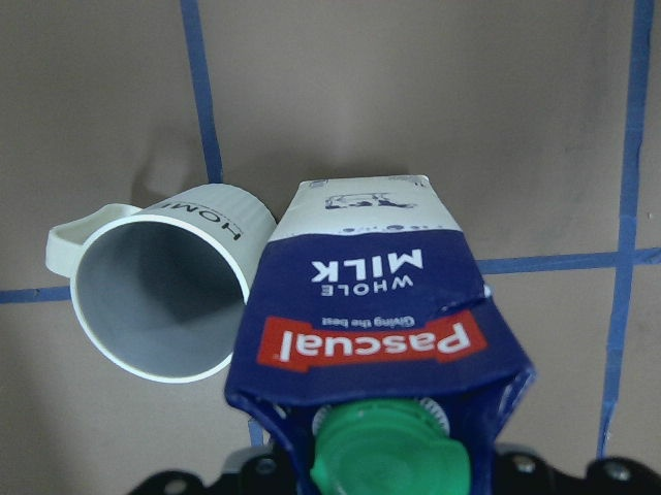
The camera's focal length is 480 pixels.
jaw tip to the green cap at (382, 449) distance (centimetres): 5.7
